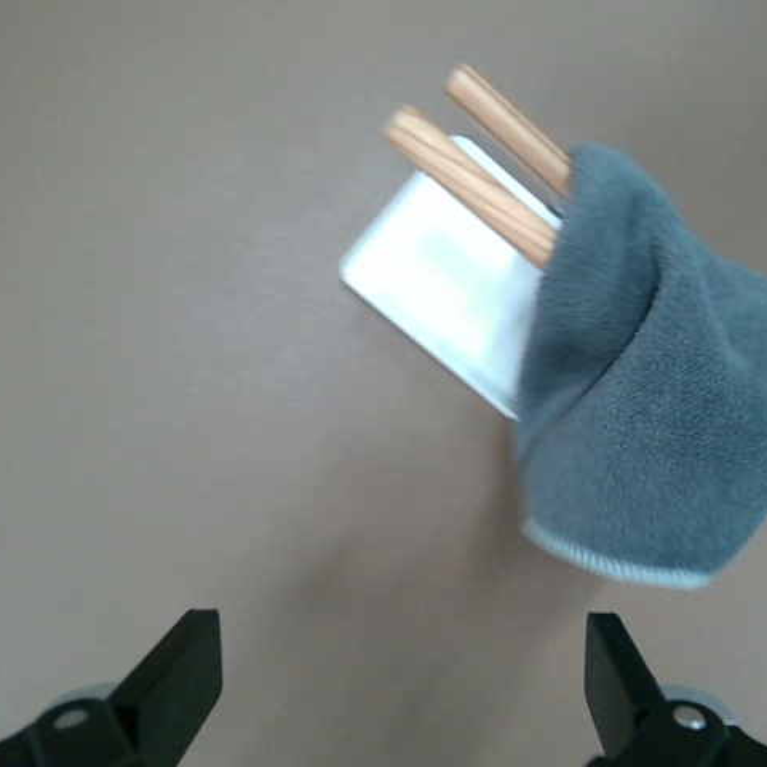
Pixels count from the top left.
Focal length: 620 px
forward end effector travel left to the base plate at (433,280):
0.189m
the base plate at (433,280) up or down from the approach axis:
up
